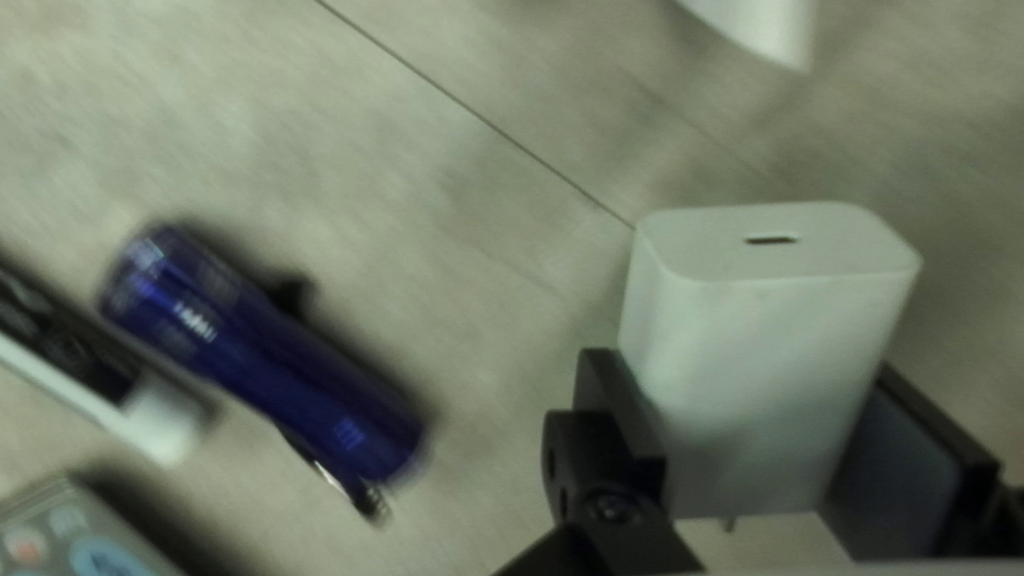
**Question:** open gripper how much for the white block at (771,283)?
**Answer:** about 4.0 cm

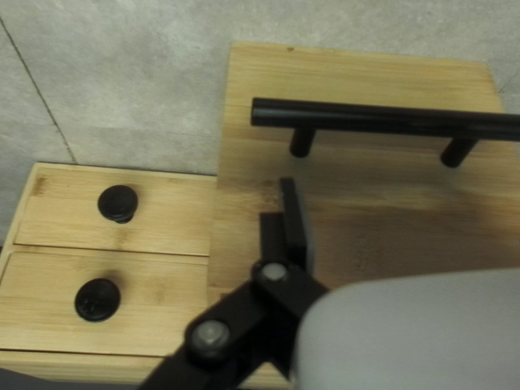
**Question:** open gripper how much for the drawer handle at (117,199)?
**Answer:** about 3.2 cm

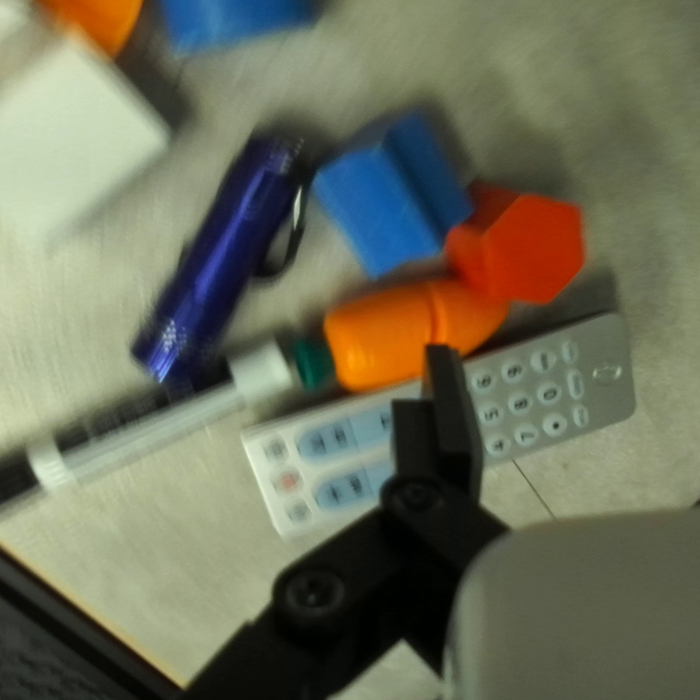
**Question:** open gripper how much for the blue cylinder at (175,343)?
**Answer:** about 2.2 cm

